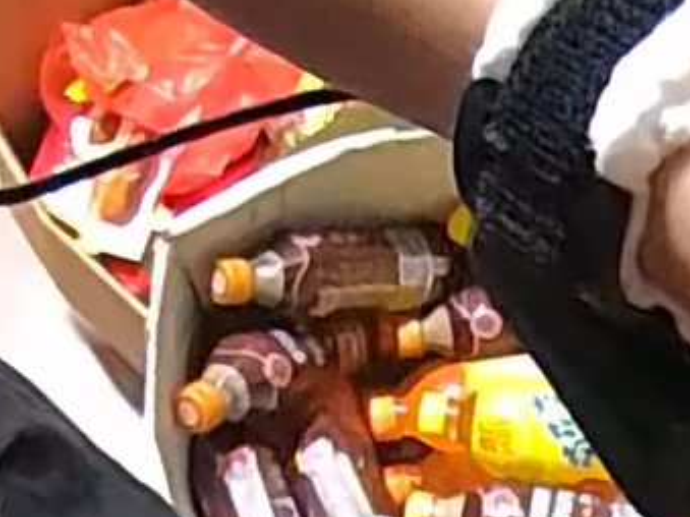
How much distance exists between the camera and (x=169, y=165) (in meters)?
1.232

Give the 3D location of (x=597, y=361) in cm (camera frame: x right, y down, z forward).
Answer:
(4.4, 1.8, 22.5)

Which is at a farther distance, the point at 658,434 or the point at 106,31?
the point at 106,31

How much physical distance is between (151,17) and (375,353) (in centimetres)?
47.6

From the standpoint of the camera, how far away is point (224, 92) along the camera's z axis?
1.229 meters

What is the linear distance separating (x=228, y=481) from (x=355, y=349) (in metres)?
0.160

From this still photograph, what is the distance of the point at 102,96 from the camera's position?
124.8cm

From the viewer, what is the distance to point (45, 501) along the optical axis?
1.687 ft

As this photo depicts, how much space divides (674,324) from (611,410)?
2.8cm

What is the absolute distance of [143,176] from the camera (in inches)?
48.74

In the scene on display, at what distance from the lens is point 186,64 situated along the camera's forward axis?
1.241 m

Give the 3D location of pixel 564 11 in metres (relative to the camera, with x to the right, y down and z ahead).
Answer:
(0.032, -0.036, 0.188)

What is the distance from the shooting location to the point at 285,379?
839 millimetres

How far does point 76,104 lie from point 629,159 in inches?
45.56

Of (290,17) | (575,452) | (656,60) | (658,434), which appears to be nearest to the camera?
(656,60)

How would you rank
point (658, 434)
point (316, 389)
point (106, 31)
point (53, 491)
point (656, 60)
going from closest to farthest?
point (656, 60) → point (658, 434) → point (53, 491) → point (316, 389) → point (106, 31)

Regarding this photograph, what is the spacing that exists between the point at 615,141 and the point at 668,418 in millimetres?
69

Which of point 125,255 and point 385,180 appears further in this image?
point 125,255

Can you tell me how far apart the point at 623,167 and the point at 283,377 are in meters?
0.673

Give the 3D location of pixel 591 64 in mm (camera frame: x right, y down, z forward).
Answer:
(35, -27, 181)

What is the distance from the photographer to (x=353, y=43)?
0.798ft

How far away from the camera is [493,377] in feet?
2.792

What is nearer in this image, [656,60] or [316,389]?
[656,60]
